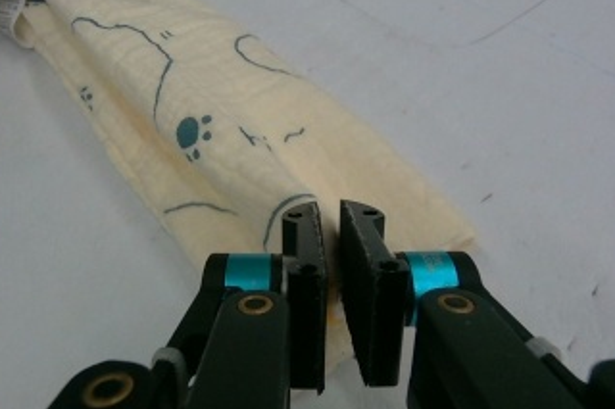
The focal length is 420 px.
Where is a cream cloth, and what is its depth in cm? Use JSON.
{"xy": [231, 141], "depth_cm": 14.8}
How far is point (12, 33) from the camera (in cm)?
24.1
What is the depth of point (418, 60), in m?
0.182
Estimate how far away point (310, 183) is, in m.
0.139
